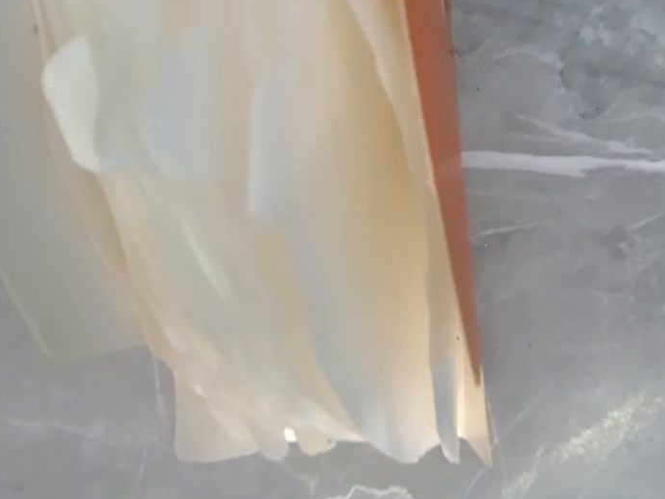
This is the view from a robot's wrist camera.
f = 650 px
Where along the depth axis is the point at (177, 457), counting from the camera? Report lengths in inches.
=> Approx. 7.8 in
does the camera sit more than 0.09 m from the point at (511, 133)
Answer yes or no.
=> Yes
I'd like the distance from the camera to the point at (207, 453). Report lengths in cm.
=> Approx. 18.9 cm
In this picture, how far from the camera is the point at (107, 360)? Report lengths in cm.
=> Approx. 20.1 cm
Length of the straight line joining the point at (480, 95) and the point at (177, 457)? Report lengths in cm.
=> Approx. 13.1 cm
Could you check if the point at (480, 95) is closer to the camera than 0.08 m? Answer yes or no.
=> No
